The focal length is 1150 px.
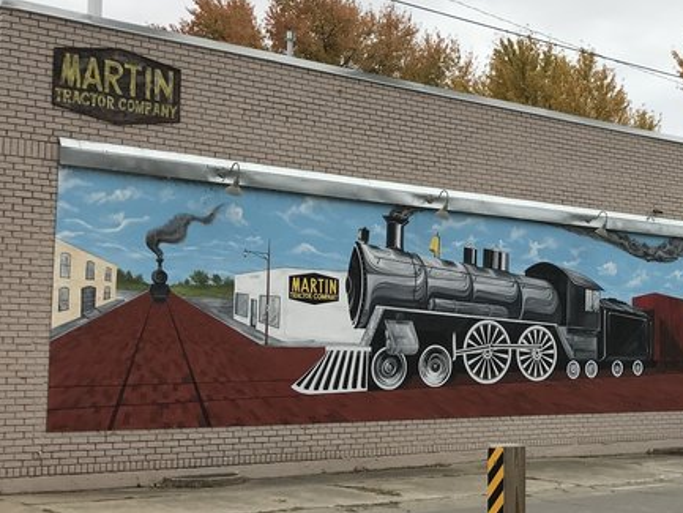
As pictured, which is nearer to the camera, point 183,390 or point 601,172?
point 183,390

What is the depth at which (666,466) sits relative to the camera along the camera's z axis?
16434 mm

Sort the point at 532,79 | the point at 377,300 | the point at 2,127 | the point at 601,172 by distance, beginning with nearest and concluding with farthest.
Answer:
the point at 2,127
the point at 377,300
the point at 601,172
the point at 532,79

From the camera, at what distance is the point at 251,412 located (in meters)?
14.5

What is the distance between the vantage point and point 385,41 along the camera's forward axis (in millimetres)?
39842

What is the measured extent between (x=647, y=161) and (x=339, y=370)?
716 cm

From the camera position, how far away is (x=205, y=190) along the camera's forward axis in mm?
14379

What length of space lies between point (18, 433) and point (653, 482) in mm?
7904

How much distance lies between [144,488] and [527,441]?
20.4 feet

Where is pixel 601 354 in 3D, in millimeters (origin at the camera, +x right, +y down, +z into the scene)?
(4125, 1556, 17976)

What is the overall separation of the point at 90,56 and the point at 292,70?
279cm

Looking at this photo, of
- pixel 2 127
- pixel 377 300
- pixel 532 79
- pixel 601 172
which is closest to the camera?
pixel 2 127

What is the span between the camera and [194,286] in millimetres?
14192

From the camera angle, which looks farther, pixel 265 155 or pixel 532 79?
pixel 532 79

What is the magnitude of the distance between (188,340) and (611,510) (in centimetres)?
539

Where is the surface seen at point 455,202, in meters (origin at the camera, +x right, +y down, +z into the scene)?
(1.64, -0.77, 16.52)

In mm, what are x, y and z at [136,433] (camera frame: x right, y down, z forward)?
(-2359, 2045, 13615)

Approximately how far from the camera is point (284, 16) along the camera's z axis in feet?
127

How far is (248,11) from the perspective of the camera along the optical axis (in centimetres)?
3982

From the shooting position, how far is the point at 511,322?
17.0m

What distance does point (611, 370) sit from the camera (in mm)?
18055

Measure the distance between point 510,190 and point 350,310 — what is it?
3.55m
